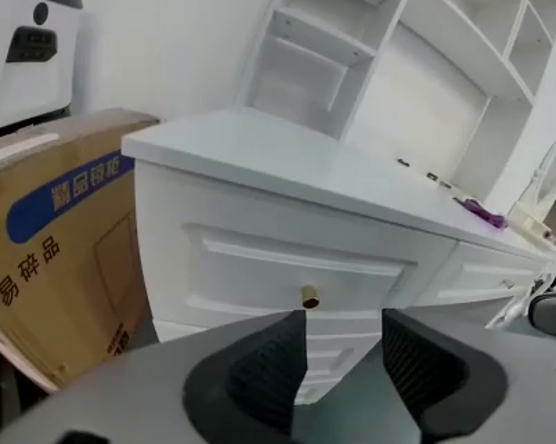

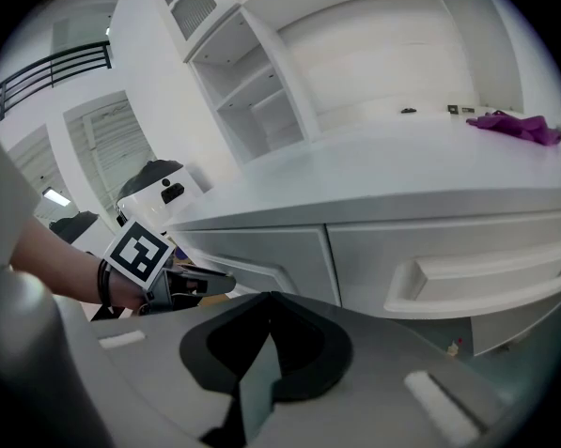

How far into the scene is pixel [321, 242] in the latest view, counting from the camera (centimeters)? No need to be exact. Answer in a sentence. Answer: The camera is separated from pixel [321, 242] in the latest view by 10 cm.
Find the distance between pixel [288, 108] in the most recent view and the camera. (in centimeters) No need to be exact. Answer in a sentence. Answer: The image puts pixel [288, 108] in the most recent view at a depth of 51 cm.
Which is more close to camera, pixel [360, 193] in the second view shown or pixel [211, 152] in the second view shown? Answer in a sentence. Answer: Between pixel [360, 193] in the second view shown and pixel [211, 152] in the second view shown, the lens is nearest to pixel [360, 193] in the second view shown.
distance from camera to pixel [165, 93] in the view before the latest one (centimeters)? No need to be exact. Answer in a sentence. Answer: The image puts pixel [165, 93] in the view before the latest one at a depth of 63 cm.
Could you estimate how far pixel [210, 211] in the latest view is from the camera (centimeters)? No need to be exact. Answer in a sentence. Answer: Pixel [210, 211] in the latest view sits 16 cm from the camera.
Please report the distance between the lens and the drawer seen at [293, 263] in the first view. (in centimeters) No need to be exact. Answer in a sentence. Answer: The drawer seen at [293, 263] in the first view has a depth from the camera of 22 cm.
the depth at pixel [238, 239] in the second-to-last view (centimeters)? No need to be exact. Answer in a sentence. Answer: The distance from the camera to pixel [238, 239] in the second-to-last view comes out to 21 cm.
